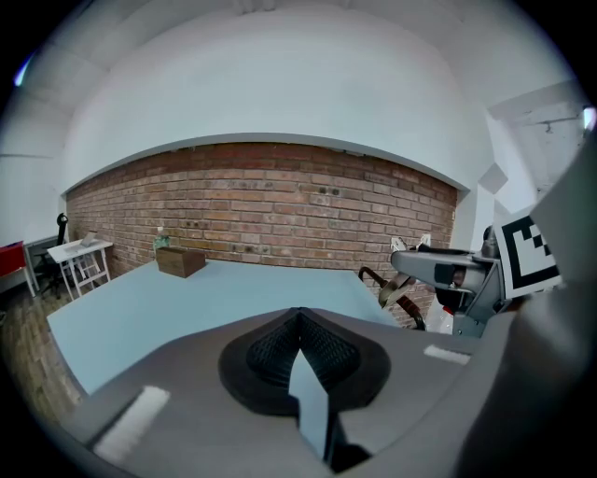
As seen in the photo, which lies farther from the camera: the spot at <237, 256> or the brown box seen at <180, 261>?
the spot at <237, 256>
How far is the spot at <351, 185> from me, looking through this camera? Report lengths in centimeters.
roughly 70.1 cm
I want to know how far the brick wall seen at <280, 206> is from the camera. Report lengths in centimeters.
roughly 71.1 cm
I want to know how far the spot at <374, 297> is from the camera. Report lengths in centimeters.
roughly 52.4 cm
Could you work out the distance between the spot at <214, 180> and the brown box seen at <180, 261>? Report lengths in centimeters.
roughly 45.6 cm
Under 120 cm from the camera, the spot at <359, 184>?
yes
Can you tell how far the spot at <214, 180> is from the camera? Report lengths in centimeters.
roughly 67.0 cm
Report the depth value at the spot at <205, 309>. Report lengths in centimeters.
roughly 37.1 cm
